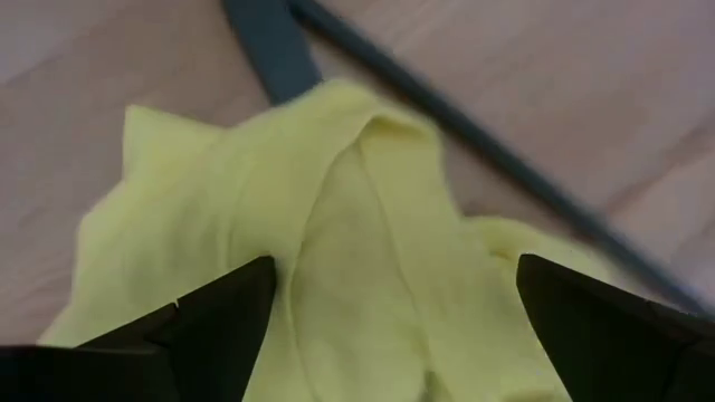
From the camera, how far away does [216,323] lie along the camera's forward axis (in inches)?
2.86

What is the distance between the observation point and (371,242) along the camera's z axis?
128 mm

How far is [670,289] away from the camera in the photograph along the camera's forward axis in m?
0.20

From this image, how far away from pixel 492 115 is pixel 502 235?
0.06 m

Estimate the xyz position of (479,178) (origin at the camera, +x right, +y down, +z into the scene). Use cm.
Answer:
(5.8, -1.3, 17.5)

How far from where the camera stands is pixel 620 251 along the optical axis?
0.638 feet

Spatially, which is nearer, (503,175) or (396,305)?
(396,305)

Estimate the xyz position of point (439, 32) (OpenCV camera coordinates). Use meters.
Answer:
(0.036, -0.078, 0.164)

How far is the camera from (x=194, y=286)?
11.9cm

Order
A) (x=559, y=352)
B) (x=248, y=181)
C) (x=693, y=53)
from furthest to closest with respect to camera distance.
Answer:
(x=693, y=53)
(x=248, y=181)
(x=559, y=352)

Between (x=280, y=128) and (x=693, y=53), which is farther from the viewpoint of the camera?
(x=693, y=53)

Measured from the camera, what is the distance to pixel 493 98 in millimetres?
172

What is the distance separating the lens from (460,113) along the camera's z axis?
16.7 cm

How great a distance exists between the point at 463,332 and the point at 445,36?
128 millimetres

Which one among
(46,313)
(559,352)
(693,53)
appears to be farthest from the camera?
(693,53)

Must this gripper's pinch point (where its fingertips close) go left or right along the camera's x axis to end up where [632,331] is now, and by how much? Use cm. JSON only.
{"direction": "right", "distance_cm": 4.0}

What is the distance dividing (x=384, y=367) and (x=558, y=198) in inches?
4.86

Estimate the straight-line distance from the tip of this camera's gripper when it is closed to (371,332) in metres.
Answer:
0.03

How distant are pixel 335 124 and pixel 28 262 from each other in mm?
135

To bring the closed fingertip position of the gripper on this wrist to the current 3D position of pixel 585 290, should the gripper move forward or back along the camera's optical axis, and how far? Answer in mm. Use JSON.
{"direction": "back", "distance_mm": 31}

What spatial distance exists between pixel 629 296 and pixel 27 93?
202 millimetres

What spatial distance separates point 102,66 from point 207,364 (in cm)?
13.0

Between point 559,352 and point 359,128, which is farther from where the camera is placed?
point 359,128

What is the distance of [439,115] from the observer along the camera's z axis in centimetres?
16.4

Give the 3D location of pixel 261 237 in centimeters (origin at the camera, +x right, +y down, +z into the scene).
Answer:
(-3.2, 1.1, 11.8)

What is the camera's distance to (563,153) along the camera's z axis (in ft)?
0.60

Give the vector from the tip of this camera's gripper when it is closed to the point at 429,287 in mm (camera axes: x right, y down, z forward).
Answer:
(15, 11, 20)
